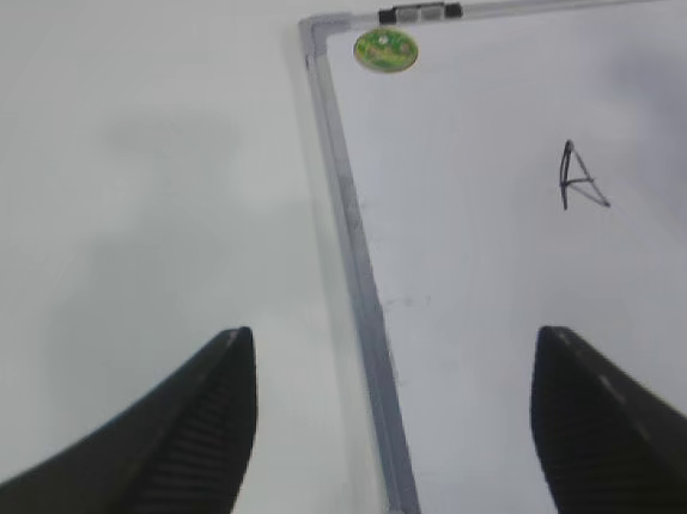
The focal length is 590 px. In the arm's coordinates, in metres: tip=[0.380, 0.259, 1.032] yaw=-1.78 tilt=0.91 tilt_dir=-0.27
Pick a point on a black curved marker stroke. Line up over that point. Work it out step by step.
Black curved marker stroke: at (565, 181)
Where the gripper would land: (350, 493)
Gap right in the image: about 0.153 m
Gap up in the image: about 0.217 m
Image right, in the arm's axes = (cos(yaw), sin(yaw)) = (cos(-1.78), sin(-1.78)) = (-0.208, -0.978)
Image up, in the arm's axes = (-sin(yaw), cos(yaw)) = (0.978, -0.208)
Move = gap right * image right + gap up * image up = 0.153 * (-0.208, -0.978) + 0.217 * (0.978, -0.208) = (0.180, -0.195) m
Target = tip + move = (0.380, 0.259) + (0.180, -0.195) = (0.560, 0.064) m
Distance to move = sqrt(0.180^2 + (-0.195)^2) = 0.265 m
Lined up already (within 0.02 m)? 0.265 >= 0.02, so no
